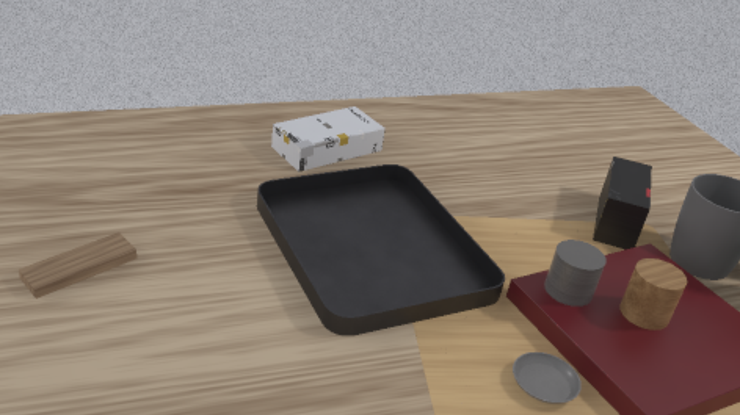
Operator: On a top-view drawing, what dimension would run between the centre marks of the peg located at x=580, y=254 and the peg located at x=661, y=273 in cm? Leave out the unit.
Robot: 6.2
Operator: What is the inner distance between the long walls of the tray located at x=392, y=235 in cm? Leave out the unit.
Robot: 16.5
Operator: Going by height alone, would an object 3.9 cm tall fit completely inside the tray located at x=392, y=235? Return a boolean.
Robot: False
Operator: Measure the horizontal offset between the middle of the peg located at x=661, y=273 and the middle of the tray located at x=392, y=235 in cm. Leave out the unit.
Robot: 23.9
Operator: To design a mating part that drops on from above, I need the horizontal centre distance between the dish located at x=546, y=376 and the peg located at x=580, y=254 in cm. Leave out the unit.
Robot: 9.9
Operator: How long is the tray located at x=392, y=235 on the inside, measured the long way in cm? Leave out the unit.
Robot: 20.4
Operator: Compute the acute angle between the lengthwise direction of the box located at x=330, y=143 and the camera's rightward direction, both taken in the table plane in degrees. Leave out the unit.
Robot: 36
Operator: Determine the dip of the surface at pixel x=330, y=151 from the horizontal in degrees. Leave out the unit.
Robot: 89
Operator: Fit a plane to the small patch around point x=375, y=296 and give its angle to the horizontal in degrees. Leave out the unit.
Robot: 0
